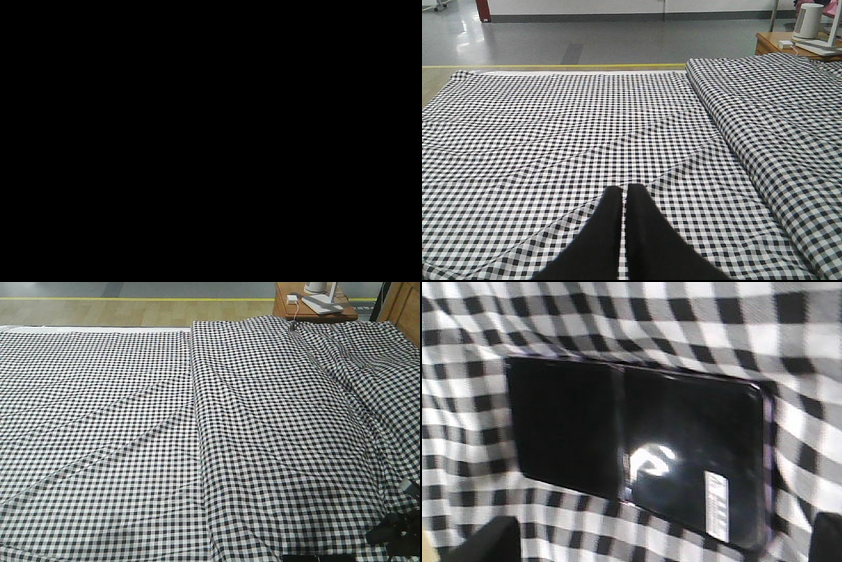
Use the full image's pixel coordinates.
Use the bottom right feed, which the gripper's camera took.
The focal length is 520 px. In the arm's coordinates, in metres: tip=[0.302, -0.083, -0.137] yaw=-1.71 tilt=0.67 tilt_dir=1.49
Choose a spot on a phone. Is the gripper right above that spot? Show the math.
Phone: pixel (640, 452)
Spot straight below the gripper: (813, 437)
Gap right in the picture: about -0.082 m
Gap up in the picture: about -0.032 m
Picture right, in the arm's axes = (cos(yaw), sin(yaw)) = (cos(-1.71), sin(-1.71)) = (-0.139, -0.990)
Picture up, in the arm's axes = (-sin(yaw), cos(yaw)) = (0.990, -0.139)
Move = gap right * picture right + gap up * picture up = -0.082 * (-0.139, -0.990) + (-0.032) * (0.990, -0.139) = (-0.020, 0.086) m
Goal = tip + move = (0.302, -0.083) + (-0.020, 0.086) = (0.282, 0.003) m
Length of the move = sqrt((-0.020)^2 + 0.086^2) = 0.088 m
Lined up (within 0.02 m)? 0.088 >= 0.02, so no
